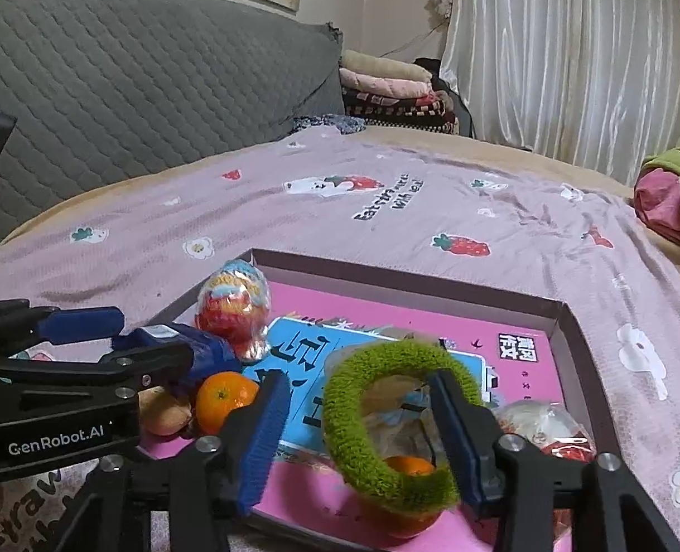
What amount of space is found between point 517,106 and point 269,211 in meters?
2.489

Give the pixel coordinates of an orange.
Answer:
(408, 468)

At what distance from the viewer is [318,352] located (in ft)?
0.788

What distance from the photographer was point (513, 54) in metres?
1.932

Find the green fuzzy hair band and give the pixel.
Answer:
(394, 417)

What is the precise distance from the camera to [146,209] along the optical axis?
0.490m

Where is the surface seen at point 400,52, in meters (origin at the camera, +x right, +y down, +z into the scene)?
(0.442, -1.769, 2.257)

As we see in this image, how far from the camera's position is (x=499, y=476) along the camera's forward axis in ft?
0.208

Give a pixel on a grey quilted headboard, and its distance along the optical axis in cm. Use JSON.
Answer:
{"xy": [115, 83], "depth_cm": 58.7}

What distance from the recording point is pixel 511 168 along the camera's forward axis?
891 mm

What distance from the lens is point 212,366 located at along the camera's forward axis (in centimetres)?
18.4

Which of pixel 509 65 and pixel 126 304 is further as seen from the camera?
pixel 509 65

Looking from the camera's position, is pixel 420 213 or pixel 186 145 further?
pixel 186 145

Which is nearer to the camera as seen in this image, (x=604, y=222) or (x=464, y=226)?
(x=464, y=226)

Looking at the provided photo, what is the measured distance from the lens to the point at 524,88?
2035mm

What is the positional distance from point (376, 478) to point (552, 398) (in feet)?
0.526

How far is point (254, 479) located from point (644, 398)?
27.8 cm

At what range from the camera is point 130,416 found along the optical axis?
0.090 metres

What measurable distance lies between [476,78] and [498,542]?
2755 mm

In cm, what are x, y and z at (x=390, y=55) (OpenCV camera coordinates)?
(37.0, -175.4, 228.7)
